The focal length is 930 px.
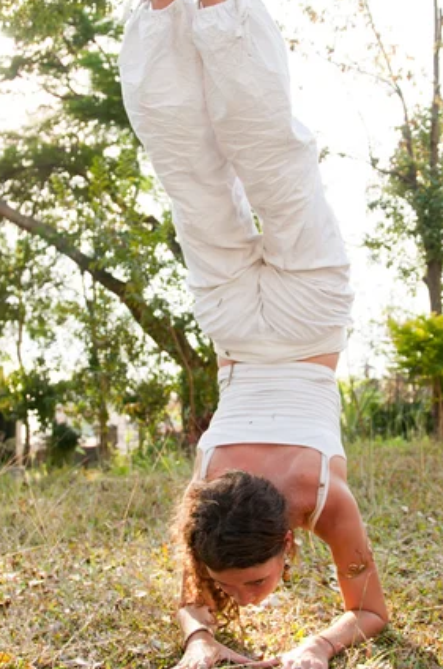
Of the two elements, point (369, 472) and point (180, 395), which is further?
point (180, 395)

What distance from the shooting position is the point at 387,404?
10939 millimetres

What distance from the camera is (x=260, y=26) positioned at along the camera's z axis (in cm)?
271

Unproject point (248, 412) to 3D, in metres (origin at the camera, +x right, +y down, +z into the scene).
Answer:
(0.08, 0.25, 2.96)

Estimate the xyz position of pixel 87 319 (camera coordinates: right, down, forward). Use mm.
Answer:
(-1412, -159, 9774)

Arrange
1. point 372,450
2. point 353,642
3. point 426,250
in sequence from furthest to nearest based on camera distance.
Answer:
point 426,250, point 372,450, point 353,642

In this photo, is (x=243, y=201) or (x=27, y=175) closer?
(x=243, y=201)

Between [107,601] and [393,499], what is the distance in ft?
7.18

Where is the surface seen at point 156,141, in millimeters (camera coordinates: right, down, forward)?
(-208, -621, 2955)

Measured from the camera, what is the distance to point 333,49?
40.1 feet

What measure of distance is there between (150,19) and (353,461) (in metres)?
4.09

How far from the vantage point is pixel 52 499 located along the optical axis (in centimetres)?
528

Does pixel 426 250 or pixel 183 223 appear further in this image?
pixel 426 250

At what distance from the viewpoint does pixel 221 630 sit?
10.4 feet

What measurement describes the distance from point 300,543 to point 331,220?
185 cm

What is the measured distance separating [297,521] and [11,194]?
35.0 ft

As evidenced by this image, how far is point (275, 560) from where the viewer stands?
2.59 meters

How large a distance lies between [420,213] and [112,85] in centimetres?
426

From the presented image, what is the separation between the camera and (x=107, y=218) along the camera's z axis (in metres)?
9.42

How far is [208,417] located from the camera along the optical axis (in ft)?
29.4

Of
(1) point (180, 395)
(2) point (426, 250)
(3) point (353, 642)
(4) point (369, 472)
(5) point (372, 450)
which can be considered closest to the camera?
(3) point (353, 642)

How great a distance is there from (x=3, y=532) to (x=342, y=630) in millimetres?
2163

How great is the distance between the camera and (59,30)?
8494mm
